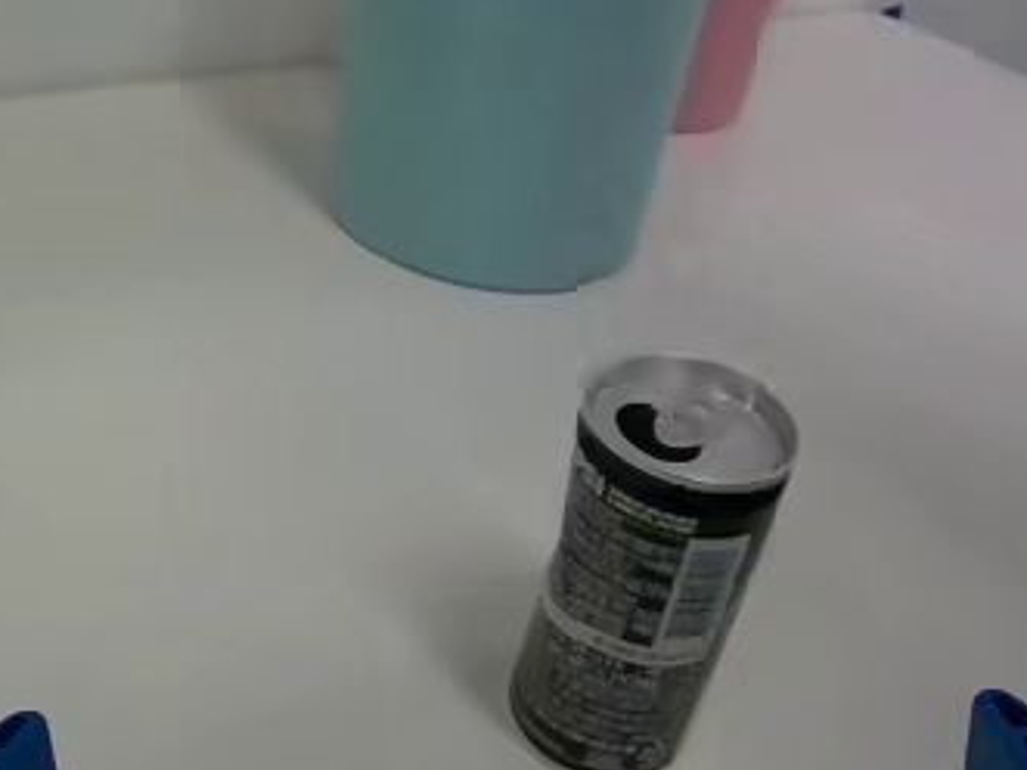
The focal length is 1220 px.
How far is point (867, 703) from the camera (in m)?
0.360
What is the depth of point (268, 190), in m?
0.574
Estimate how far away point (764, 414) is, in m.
0.292
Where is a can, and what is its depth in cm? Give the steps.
Pixel: (668, 501)
Edges: (558, 545), (742, 591)
Size in pixels = sqrt((742 - 558)^2 + (591 - 545)^2) = 190 px
True size ≈ 4.5 cm
Distance from the camera = focal length * true size / size in pixels = 1220 * 4.5 / 190 = 28.9 cm
